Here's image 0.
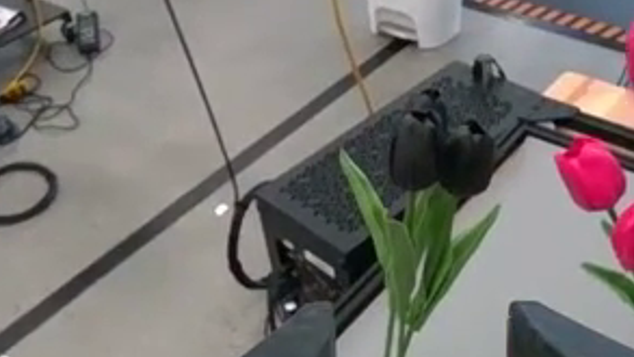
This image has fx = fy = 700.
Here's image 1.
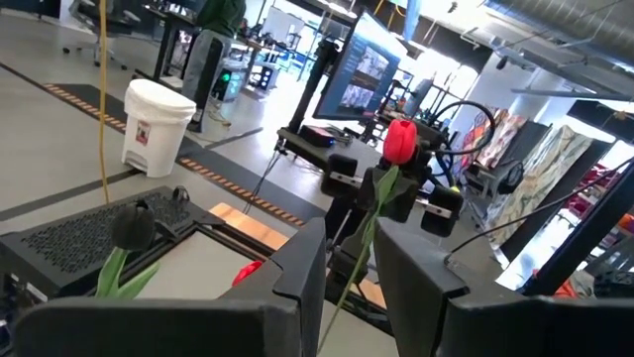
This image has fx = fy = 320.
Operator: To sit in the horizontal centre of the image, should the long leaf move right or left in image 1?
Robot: right
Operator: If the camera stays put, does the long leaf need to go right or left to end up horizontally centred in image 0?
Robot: left
